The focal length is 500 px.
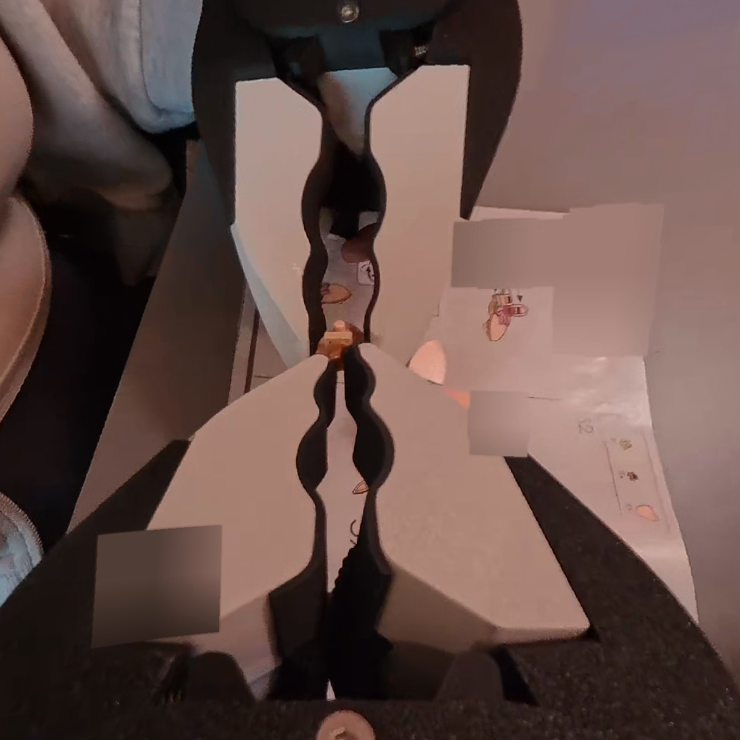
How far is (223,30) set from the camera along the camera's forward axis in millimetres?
150

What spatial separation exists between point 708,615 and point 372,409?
0.171 m

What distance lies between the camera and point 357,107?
0.169 m

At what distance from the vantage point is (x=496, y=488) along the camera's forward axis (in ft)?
0.277

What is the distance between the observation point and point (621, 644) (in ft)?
0.202

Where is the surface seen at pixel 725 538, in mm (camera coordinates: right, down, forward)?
(138, 67, 198)

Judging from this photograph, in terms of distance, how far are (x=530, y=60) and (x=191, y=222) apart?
0.700 feet

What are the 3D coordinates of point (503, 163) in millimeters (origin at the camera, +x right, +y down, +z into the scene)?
(68, -104, 267)

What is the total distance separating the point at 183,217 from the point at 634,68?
0.266m

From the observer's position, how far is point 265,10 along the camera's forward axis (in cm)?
14.5

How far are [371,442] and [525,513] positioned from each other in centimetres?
3.2

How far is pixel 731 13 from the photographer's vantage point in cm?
33.1

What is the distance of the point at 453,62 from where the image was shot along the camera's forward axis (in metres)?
0.143

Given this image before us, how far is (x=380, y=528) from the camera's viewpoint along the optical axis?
0.076 metres

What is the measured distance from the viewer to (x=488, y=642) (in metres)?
0.061

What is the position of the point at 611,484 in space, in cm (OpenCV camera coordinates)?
(9.6, 4.7, 20.3)
